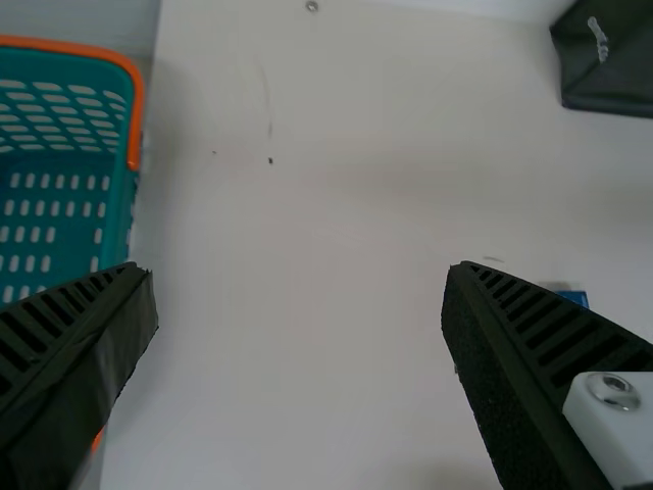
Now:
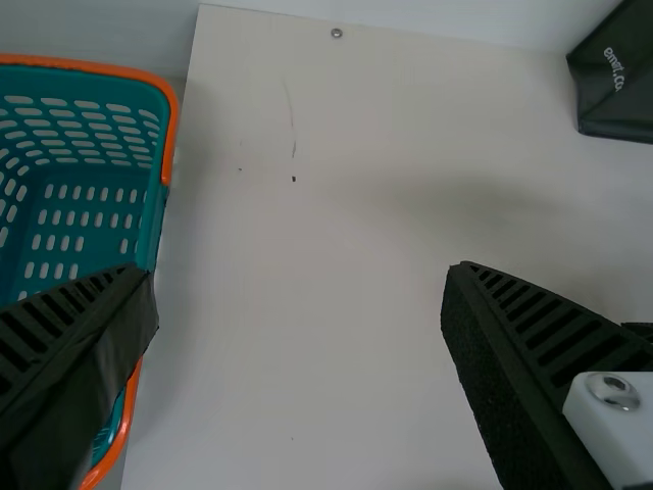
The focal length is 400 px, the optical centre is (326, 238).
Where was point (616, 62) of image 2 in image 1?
[600, 32]
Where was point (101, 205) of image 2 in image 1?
[72, 194]
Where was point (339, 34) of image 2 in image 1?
[314, 7]
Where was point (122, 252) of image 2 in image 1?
[97, 242]
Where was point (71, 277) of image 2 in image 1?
[44, 269]
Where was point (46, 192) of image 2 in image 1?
[12, 181]
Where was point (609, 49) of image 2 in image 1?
[593, 19]
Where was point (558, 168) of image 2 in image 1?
[542, 144]
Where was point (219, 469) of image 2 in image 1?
[202, 460]
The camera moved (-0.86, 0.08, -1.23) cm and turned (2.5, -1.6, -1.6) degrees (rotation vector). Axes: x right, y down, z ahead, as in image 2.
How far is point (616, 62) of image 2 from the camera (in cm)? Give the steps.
Match in image 1: (600, 32)
Lens distortion: small
Without the rotation = (600, 32) rotated by (-2.5, 1.6, 1.6) degrees = (616, 58)
Disparity in y = 58 - 62 = -4 px, too small to triangulate
Estimated depth ≈ 45.7 cm
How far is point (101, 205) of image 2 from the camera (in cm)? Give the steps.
Match in image 1: (72, 194)
Lens distortion: small
Without the rotation = (72, 194) rotated by (-2.5, 1.6, 1.6) degrees = (89, 205)
Disparity in x = 89 - 101 = -12 px
Pixels from centre = 89 - 326 = -237 px
Depth = (focal length · move right - pixels from centre · move ahead) / disparity = (400 · (-0.86) - (-237) · (-1.23)) / (-12) = (-344 - 291.51) / (-12) = -635.51 / (-12) = 53.0 cm
